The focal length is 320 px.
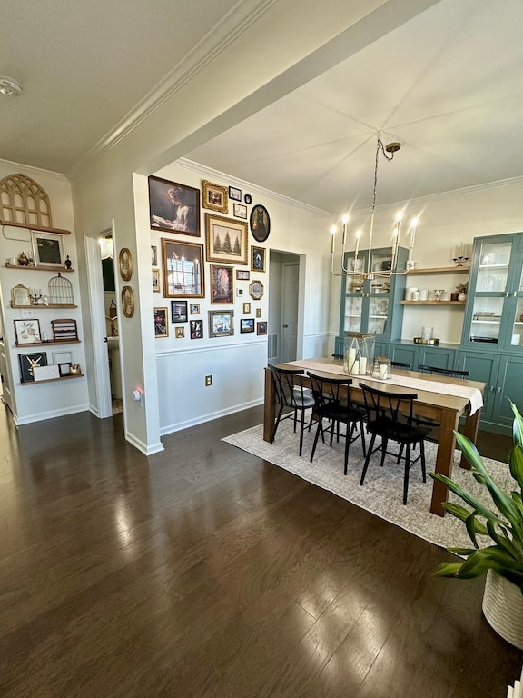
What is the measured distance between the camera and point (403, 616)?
148 centimetres

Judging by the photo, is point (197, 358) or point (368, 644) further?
point (197, 358)

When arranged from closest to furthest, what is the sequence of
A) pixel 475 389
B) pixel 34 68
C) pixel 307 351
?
1. pixel 34 68
2. pixel 475 389
3. pixel 307 351

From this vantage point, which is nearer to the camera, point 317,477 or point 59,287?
point 317,477

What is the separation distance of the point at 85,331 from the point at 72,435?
133cm

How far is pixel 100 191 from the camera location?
327cm

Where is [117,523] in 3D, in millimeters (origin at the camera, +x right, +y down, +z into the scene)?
(-975, 1184, 2142)

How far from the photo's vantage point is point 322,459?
2993 mm

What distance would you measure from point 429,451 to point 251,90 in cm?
333

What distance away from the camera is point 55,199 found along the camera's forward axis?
3820 millimetres

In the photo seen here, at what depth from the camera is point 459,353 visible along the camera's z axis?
385cm

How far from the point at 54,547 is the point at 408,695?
1.98 m

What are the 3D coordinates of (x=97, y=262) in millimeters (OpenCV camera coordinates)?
(-1915, -1009, 3778)

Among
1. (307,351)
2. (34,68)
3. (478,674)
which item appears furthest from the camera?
(307,351)

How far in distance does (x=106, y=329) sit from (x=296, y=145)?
3154 mm

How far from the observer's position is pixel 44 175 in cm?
372

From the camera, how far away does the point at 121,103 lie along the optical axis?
239 cm

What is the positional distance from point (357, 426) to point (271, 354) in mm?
2437

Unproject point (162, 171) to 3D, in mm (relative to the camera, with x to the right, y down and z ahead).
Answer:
(-993, -1775, 3245)

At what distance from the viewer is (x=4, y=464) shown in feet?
9.44

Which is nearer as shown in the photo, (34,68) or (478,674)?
(478,674)

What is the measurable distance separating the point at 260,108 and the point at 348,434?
2.41 meters

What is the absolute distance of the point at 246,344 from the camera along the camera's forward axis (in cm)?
433
